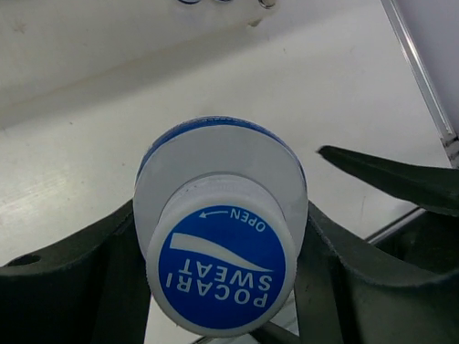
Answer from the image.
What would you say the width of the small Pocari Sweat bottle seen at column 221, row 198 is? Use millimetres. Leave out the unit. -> 50
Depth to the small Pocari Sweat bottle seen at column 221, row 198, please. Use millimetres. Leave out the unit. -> 78
